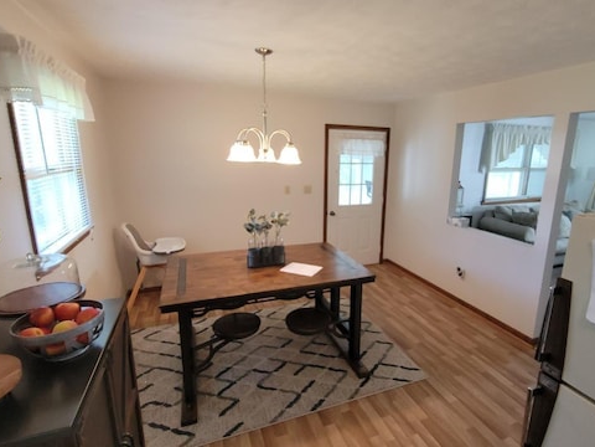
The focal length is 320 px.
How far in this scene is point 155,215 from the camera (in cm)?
394

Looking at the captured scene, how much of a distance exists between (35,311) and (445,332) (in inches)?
120

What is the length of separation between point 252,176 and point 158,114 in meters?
1.23

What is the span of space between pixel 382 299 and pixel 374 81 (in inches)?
93.7

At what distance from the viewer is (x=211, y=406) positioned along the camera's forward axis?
2.23 metres

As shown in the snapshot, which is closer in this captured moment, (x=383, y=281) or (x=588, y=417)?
(x=588, y=417)

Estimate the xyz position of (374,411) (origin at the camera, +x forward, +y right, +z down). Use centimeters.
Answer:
(211, 52, 125)

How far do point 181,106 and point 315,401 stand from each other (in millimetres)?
3306

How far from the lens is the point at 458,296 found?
3612 millimetres

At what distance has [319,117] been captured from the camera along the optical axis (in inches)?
167

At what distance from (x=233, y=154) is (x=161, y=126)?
1923 mm

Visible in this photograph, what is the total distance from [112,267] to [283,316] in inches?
71.8

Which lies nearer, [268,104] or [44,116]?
[44,116]

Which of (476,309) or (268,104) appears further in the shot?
(268,104)

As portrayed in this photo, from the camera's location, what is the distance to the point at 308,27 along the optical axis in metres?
1.87

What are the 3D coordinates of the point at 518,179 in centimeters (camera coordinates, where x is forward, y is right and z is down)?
(491, 357, -71)

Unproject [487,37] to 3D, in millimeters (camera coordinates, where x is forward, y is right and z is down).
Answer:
(1869, 1160, -1127)

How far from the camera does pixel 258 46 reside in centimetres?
225

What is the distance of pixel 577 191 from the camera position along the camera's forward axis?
5467mm

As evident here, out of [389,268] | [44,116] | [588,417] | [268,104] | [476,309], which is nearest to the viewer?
[588,417]

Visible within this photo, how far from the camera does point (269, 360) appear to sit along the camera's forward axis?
8.83 ft

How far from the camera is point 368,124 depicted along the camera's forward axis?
4480mm

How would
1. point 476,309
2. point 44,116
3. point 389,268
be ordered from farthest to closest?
1. point 389,268
2. point 476,309
3. point 44,116
